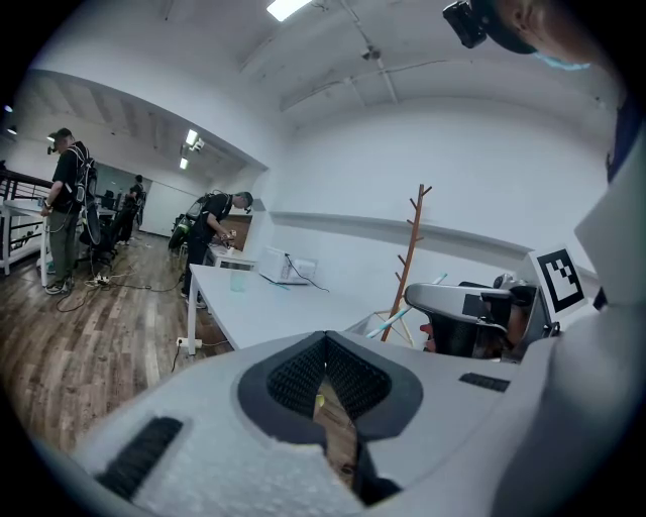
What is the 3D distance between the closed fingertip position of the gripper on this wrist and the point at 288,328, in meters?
0.508

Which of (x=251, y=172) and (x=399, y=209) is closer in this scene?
(x=399, y=209)

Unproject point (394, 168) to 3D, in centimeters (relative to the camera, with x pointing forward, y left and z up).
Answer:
(119.7, -64.5, 82.7)

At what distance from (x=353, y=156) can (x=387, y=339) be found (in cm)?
181.2

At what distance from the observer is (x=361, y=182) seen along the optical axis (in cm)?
135.9

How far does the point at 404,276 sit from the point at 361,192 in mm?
864

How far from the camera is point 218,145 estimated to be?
102.68 inches

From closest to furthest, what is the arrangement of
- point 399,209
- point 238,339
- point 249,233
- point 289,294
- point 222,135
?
point 238,339 < point 289,294 < point 399,209 < point 222,135 < point 249,233

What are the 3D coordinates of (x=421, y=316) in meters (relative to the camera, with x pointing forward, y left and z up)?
(0.974, -0.724, -0.429)

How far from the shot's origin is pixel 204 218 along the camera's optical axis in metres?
1.477

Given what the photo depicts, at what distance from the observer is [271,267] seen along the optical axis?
45.63 inches

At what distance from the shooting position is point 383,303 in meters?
1.203

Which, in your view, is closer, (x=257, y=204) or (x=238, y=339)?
(x=238, y=339)

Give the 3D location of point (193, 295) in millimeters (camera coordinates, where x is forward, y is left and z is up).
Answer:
(862, 910, -257)

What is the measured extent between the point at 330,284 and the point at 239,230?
8.396 ft

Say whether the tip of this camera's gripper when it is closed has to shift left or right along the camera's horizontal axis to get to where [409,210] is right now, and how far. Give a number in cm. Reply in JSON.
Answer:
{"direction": "right", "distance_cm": 66.9}

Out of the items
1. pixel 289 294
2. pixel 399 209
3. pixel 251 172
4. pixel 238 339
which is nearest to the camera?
pixel 238 339

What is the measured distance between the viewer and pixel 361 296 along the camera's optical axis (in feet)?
4.326

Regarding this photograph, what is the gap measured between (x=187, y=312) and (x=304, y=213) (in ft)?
6.099

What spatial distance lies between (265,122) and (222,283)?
7.912 feet

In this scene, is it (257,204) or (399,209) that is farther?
(257,204)

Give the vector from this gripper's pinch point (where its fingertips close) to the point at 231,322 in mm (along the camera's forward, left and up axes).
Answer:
(344, 322, -166)

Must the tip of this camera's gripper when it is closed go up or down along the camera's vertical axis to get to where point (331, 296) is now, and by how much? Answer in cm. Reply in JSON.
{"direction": "down", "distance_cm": 26.3}

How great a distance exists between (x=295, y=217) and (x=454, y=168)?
183.4 centimetres

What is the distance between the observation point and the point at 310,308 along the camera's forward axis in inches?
32.93

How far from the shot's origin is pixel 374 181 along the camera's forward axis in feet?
4.216

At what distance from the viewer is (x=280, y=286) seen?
1.106 m
